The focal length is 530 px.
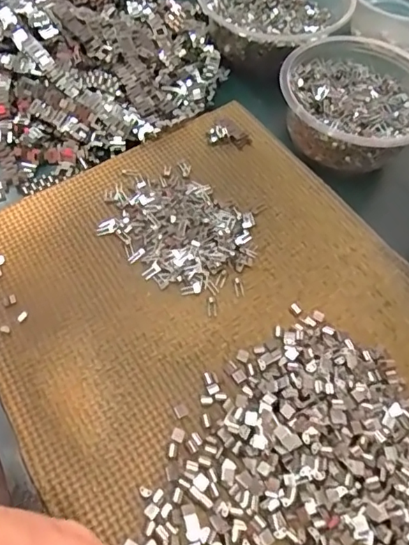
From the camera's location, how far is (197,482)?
0.973 ft

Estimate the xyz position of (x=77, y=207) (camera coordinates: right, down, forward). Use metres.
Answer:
(-0.092, -0.047, 0.373)

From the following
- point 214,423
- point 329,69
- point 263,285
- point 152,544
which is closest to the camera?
point 152,544

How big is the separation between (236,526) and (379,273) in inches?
7.05

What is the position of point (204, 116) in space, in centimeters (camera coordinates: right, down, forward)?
(0.0, -13.0, 42.8)

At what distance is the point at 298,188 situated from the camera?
399 millimetres

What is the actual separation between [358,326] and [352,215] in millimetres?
83

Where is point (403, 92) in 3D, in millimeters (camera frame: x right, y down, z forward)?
(153, -140, 410)

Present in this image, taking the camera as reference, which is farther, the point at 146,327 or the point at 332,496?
the point at 146,327

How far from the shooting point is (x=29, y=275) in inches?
13.52

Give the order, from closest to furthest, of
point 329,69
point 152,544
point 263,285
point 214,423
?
point 152,544 → point 214,423 → point 263,285 → point 329,69

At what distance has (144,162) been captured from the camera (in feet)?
1.298

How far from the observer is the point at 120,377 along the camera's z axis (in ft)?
1.052

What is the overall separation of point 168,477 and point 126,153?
0.738 ft

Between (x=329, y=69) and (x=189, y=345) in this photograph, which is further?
(x=329, y=69)

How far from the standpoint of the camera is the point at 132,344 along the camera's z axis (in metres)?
0.331

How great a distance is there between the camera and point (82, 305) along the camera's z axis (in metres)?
0.338

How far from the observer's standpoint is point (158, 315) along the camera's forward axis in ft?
1.121

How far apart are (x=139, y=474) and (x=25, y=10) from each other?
0.365 meters

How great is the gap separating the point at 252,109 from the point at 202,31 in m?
0.099

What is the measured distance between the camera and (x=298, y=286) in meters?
0.362

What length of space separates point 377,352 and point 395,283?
0.168 feet

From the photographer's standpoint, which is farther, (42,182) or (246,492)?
(42,182)
